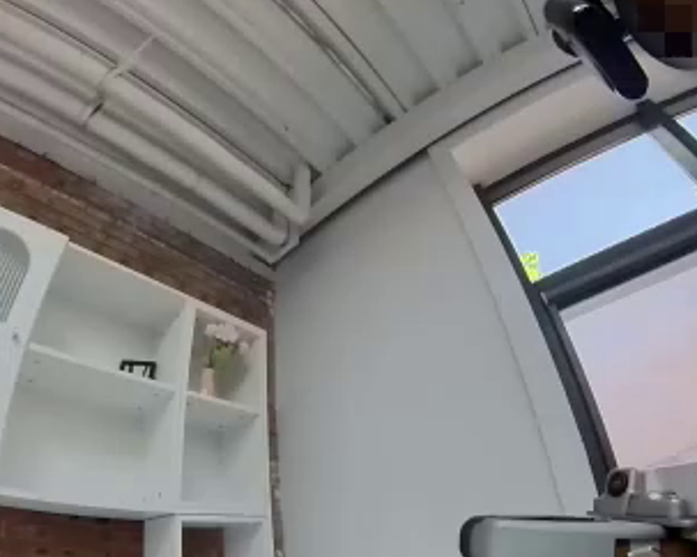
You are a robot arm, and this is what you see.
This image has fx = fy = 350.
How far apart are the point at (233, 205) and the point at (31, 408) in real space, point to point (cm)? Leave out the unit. 115.1
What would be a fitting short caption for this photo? Tilted view of a room's corner
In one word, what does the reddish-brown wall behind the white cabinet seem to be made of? Brick
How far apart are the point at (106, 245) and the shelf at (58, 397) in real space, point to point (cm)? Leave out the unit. 72.8
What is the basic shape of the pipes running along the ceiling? Long cylinders with bends
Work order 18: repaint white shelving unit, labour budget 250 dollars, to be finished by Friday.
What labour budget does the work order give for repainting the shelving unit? The labour budget is 250 dollars.
